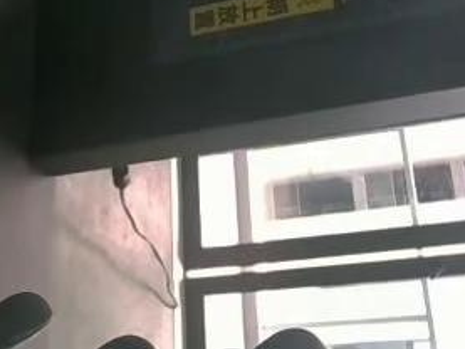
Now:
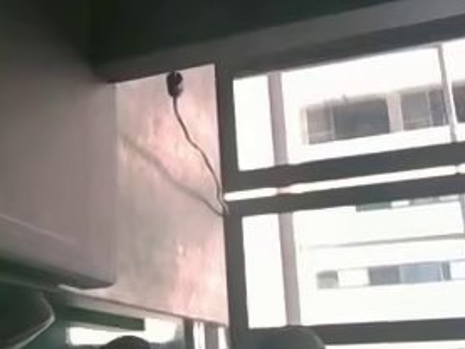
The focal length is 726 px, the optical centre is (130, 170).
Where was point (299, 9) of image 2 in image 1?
[244, 110]
